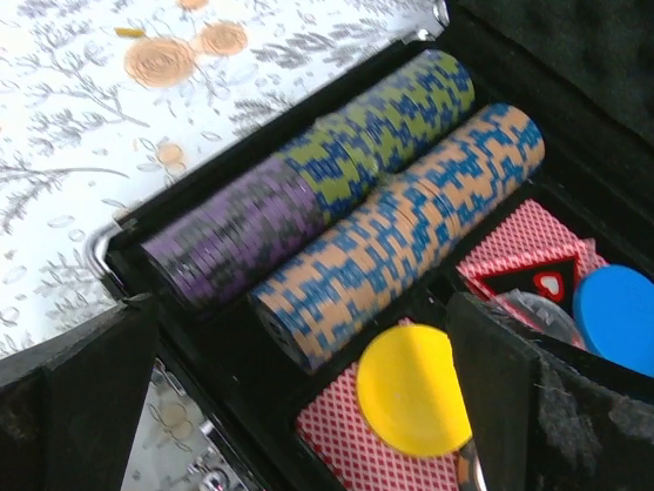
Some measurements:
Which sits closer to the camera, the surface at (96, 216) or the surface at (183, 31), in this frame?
The surface at (96, 216)

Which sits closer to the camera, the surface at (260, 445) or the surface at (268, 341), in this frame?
The surface at (260, 445)

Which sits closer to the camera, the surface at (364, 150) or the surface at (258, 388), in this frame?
The surface at (258, 388)

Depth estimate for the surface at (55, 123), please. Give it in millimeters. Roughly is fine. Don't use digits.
Two hundred fifty-nine millimetres

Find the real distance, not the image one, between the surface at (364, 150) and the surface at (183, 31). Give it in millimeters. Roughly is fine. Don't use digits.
One hundred fifty-two millimetres

